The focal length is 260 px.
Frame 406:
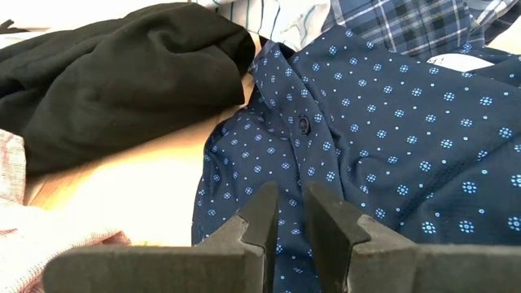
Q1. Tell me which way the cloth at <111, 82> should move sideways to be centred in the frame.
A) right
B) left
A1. A)

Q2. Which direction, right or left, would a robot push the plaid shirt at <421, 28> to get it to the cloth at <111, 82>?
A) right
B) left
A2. B)

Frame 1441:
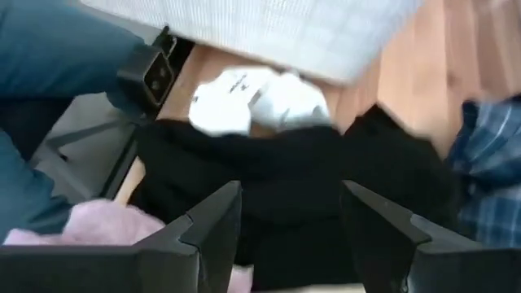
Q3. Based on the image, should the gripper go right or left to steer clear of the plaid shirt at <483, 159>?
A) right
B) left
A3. B)

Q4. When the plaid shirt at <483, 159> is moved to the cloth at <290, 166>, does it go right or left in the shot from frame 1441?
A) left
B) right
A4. A)

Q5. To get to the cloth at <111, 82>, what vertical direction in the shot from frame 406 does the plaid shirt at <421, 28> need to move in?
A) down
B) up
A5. A)

